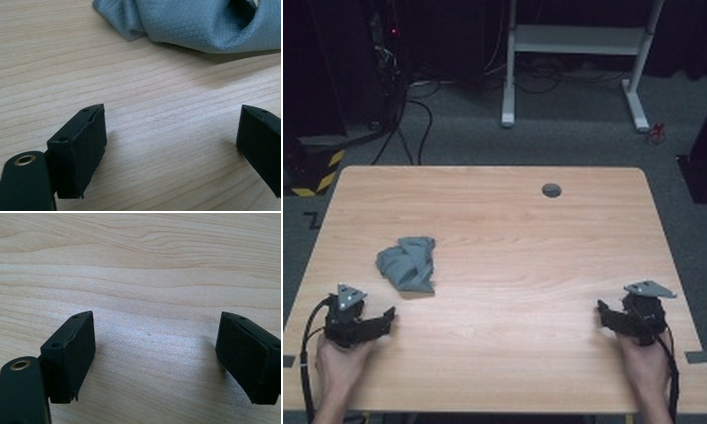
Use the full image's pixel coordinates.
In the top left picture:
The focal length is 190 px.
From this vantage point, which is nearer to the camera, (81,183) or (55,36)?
(81,183)

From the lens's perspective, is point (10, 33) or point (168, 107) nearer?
point (168, 107)

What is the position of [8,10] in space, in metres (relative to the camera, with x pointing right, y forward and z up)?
(-0.111, 0.168, 0.080)

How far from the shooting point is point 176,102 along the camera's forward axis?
0.116 metres

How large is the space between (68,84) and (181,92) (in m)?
0.073

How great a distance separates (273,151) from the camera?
65 millimetres

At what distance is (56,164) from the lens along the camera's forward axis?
0.212ft

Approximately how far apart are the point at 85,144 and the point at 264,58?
134 millimetres

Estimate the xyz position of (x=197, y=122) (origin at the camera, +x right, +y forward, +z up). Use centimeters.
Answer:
(3.3, 10.9, -1.0)

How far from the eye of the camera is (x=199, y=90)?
0.120m

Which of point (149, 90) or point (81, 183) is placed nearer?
point (81, 183)

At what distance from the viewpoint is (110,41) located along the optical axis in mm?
144

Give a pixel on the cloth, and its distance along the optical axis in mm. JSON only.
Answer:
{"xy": [205, 21], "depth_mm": 106}

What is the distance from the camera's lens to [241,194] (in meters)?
0.089

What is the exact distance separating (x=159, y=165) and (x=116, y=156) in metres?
0.023

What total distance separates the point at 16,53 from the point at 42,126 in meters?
0.066

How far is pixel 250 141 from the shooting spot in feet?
0.255

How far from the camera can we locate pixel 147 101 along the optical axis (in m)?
0.117
